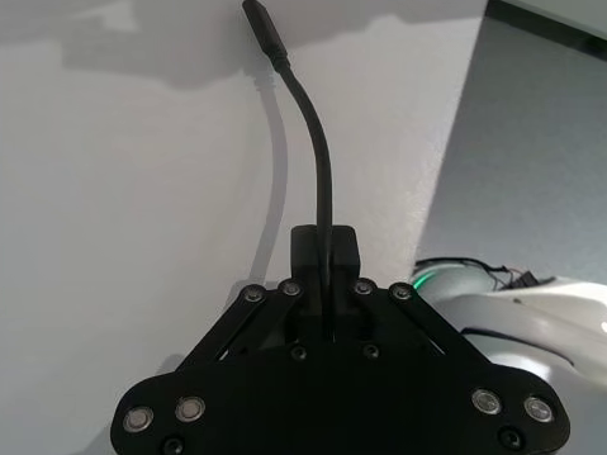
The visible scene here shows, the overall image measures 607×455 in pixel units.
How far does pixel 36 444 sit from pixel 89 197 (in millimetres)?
99

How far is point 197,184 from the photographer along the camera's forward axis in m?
0.234

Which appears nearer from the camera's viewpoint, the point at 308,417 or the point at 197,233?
the point at 308,417

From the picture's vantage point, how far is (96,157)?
226 millimetres

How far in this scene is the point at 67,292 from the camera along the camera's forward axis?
205 mm

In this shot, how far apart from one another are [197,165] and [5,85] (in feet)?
0.318

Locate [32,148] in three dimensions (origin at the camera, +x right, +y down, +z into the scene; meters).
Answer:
(-0.122, -0.035, 0.221)

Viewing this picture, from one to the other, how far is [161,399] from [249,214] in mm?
138

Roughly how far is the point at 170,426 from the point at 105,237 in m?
0.137

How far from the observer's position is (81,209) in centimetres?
21.8

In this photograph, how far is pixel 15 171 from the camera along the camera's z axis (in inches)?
8.55

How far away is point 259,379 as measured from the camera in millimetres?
106

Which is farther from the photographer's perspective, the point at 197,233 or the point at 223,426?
the point at 197,233

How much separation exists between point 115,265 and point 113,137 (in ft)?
0.204

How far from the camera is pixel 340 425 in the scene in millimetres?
99

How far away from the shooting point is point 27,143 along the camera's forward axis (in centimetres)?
22.2

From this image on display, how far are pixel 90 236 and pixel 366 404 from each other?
15.7 cm

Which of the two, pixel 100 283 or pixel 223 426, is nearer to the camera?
pixel 223 426

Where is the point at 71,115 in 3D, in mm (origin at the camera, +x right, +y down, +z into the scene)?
(-109, -52, 231)

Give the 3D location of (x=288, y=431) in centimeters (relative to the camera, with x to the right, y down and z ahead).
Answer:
(-0.3, 3.9, 9.8)

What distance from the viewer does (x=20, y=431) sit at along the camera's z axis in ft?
0.597
